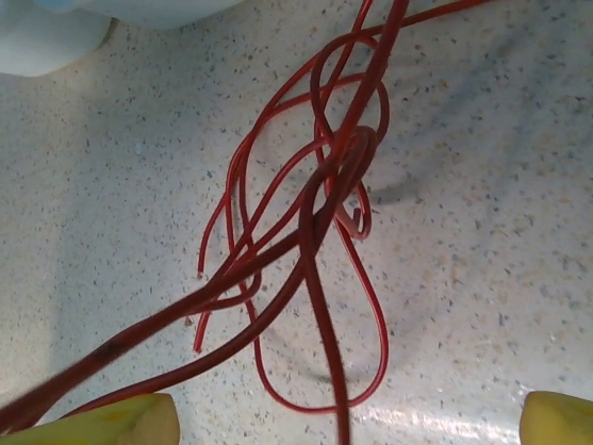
* **fingertips to the white bin at pixel (x=40, y=42) (inches):** 11.8
